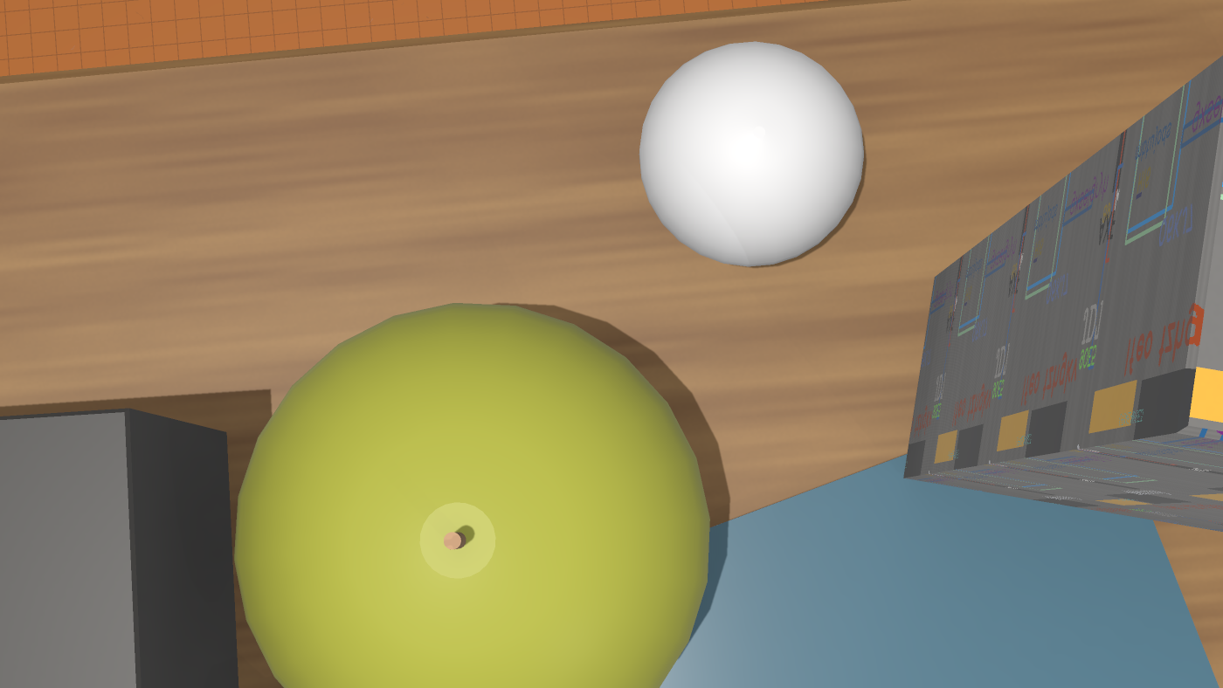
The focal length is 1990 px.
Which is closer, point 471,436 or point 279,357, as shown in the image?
point 471,436

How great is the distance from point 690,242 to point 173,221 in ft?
0.33

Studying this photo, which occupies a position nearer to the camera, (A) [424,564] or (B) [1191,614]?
(A) [424,564]

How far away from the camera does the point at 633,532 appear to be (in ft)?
0.99

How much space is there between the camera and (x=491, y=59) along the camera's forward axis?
14.82 inches

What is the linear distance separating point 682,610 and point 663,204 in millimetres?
74

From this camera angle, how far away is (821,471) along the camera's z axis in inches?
14.54

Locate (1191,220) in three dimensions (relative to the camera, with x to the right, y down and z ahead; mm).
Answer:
(57, -12, 197)

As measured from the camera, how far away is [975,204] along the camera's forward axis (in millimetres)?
374

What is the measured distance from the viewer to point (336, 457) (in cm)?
30.1

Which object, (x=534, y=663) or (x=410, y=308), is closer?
(x=534, y=663)

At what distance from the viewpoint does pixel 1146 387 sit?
204mm

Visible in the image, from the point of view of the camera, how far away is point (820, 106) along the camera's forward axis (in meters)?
0.34

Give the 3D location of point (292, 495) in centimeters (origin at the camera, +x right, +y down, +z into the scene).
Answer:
(-4.9, 2.3, 30.4)

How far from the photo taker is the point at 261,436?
0.32 metres

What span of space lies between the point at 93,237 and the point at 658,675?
5.48 inches

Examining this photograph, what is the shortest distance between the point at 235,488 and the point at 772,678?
10.5 cm
